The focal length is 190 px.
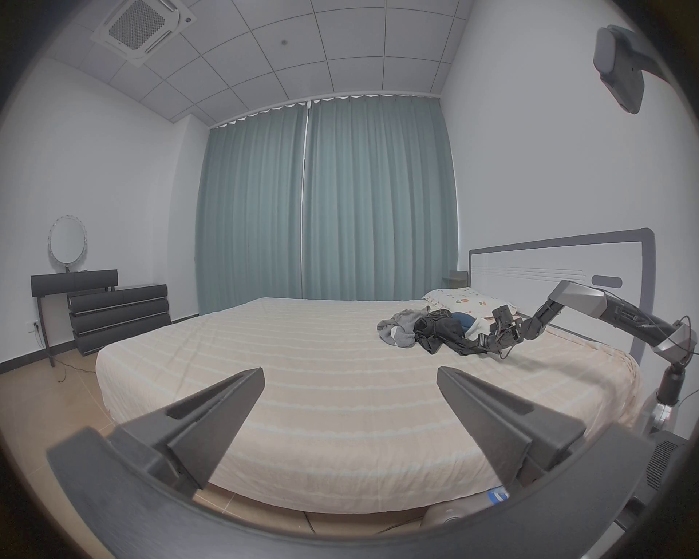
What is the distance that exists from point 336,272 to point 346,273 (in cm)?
10.8

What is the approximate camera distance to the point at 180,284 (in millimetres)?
1919

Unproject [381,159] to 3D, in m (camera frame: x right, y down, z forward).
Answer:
(0.363, -1.312, 1.832)

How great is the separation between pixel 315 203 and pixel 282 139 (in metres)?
1.014

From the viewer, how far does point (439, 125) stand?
67.12 inches

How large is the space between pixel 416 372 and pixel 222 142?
3346 millimetres

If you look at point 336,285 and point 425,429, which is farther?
point 336,285

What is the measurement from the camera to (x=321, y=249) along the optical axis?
1.974m

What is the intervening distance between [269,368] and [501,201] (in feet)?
5.407

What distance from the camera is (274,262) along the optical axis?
80.07 inches

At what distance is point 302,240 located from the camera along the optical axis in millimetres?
1984

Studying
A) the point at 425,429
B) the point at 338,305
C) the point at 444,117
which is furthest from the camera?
the point at 444,117

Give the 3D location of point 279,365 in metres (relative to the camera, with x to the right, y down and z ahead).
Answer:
(-0.217, 0.271, 0.541)

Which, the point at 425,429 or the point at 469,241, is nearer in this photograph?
the point at 425,429

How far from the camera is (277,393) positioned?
15.97 inches

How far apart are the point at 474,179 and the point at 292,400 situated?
1983 millimetres

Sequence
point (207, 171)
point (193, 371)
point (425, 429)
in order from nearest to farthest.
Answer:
point (425, 429)
point (193, 371)
point (207, 171)

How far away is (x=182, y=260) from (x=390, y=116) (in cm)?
314.2

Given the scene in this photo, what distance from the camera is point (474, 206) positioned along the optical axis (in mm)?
1427

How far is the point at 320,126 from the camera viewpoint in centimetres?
186.3

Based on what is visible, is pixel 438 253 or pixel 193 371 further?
pixel 438 253

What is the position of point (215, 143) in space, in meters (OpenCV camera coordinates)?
(-1.944, -1.993, 2.017)

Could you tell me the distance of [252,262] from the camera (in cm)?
206.2
